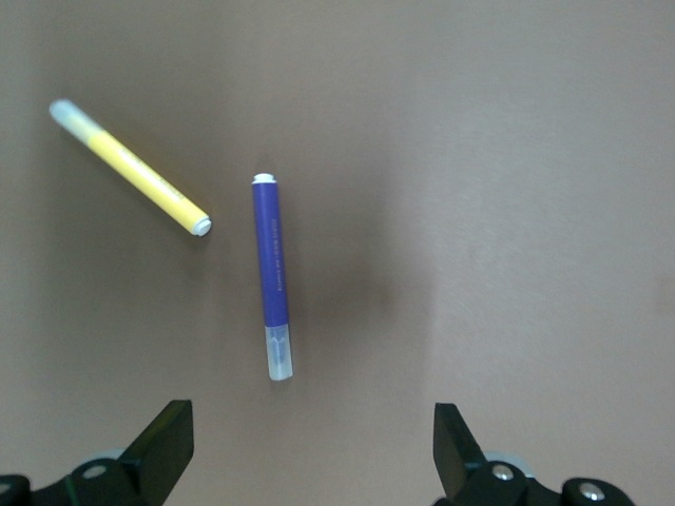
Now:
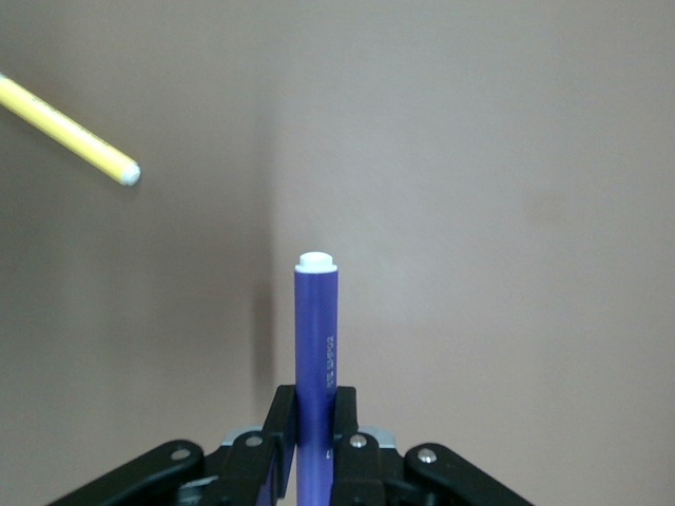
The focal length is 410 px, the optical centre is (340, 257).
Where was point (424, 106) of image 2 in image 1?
[523, 163]
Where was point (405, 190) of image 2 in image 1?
[491, 259]
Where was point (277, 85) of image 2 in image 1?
[354, 137]
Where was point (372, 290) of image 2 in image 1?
[443, 368]
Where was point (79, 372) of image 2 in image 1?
[144, 410]
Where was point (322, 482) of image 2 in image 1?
out of view
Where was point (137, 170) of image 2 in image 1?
[208, 222]
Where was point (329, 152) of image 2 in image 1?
[406, 211]
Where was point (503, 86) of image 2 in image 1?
[630, 140]
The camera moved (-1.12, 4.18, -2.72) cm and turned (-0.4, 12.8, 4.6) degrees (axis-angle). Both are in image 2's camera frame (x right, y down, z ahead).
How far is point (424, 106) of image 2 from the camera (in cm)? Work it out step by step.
In image 1: (523, 163)
Lens distortion: small
Without the rotation = (523, 163) rotated by (0.4, -12.8, -4.6) degrees = (414, 156)
Parallax in y = 156 - 106 = 50 px
Pixels from centre = 156 - 257 = -101 px
Depth = (focal length × move down - pixels from centre × move ahead) / parallax = (410 × 4.18 - (-101) × (-2.72)) / 50 = (1713.8 - 274.72) / 50 = 1439.08 / 50 = 28.8 cm
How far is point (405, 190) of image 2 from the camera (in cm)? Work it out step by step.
In image 1: (491, 259)
Lens distortion: small
Without the rotation = (491, 259) rotated by (0.4, -12.8, -4.6) degrees = (393, 248)
Parallax in y = 248 - 190 = 58 px
Pixels from centre = 248 - 257 = -9 px
Depth = (focal length × move down - pixels from centre × move ahead) / parallax = (410 × 4.18 - (-9) × (-2.72)) / 58 = (1713.8 - 24.48) / 58 = 1689.32 / 58 = 29.1 cm
